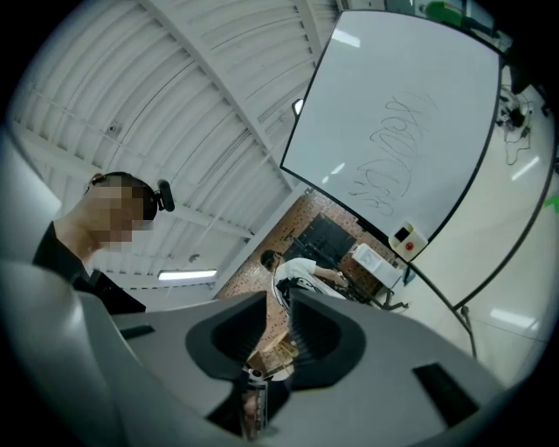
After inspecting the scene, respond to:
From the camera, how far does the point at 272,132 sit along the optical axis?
77.16 inches

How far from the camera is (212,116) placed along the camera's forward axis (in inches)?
48.67

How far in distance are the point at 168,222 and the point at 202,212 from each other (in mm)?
565

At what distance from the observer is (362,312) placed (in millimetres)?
60

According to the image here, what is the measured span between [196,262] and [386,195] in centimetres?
328.7

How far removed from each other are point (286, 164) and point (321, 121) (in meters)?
0.327

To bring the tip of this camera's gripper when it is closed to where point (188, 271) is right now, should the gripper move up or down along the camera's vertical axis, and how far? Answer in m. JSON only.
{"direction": "down", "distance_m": 0.825}

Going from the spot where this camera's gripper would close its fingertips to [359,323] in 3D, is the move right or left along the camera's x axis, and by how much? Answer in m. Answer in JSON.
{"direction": "right", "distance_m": 0.050}

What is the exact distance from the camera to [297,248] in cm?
198.2

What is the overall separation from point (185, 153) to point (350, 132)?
1.722 metres

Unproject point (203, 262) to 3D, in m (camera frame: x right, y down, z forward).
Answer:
(-1.756, 0.975, 2.777)

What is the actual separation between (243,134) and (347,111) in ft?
5.330

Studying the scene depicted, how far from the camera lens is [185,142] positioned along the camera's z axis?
4.026 ft

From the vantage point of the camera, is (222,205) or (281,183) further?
(281,183)

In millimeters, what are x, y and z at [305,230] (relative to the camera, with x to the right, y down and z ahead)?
(433, 143, 2036)

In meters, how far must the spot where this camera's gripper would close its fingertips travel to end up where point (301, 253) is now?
1.877

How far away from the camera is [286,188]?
329.3cm

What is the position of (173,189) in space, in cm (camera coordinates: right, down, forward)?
(-138.9, -42.7, 145.6)

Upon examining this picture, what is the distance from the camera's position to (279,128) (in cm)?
200.4

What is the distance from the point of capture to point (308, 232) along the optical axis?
1.993 metres

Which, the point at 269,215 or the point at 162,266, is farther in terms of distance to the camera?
the point at 269,215

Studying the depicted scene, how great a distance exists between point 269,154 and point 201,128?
1063 millimetres

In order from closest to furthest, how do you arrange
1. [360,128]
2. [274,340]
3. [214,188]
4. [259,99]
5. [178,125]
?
[360,128] → [178,125] → [259,99] → [214,188] → [274,340]

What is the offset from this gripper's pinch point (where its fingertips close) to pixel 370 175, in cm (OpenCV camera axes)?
(41.8, -25.3, 38.7)

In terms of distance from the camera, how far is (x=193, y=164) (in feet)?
4.808

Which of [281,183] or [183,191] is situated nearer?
[183,191]

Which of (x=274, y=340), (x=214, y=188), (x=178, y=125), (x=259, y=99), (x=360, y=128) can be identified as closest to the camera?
(x=360, y=128)
